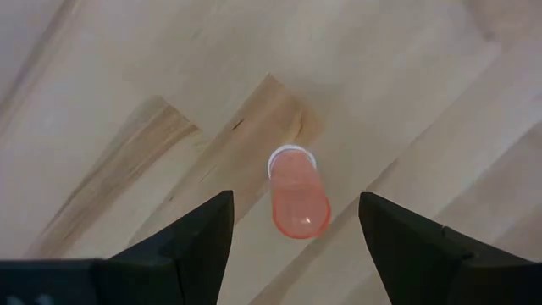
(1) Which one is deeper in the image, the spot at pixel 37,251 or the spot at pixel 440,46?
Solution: the spot at pixel 37,251
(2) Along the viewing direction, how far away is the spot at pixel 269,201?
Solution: 16.6 centimetres
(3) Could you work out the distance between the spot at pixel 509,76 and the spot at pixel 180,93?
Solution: 18.0 centimetres
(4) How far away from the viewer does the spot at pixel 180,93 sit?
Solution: 14.9 centimetres
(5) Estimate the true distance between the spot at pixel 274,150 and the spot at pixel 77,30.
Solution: 12.0 centimetres
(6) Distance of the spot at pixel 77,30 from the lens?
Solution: 14.0 centimetres
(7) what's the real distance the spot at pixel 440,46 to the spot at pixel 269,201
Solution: 12.7 centimetres
